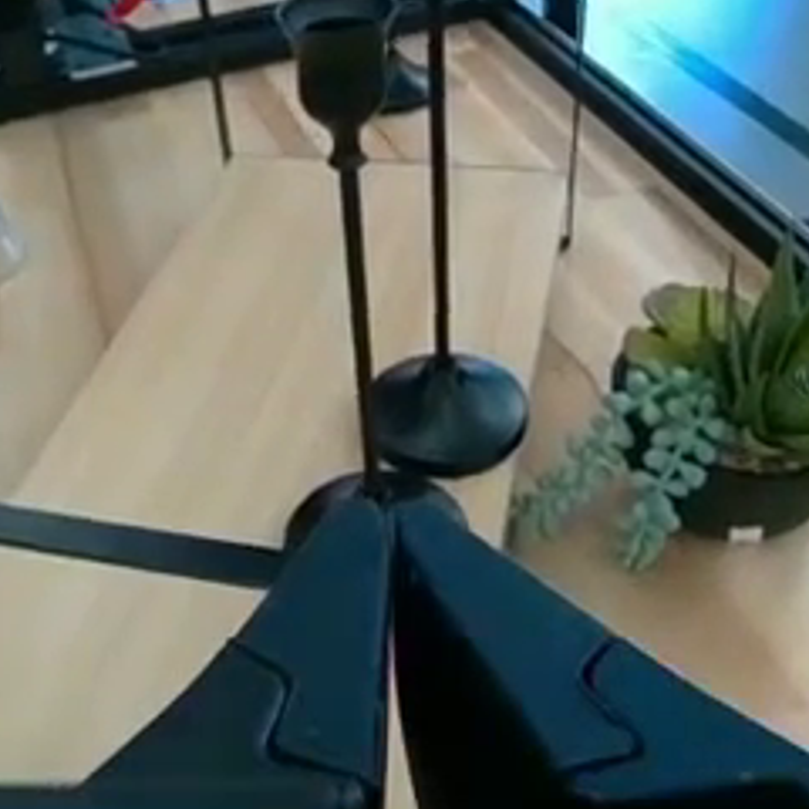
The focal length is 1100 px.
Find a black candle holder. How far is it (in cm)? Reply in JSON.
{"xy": [453, 409], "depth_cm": 44.2}
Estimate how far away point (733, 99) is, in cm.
245.0
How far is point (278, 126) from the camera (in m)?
0.768
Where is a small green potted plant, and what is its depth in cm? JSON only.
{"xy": [766, 385], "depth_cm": 39.4}
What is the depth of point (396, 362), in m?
0.508
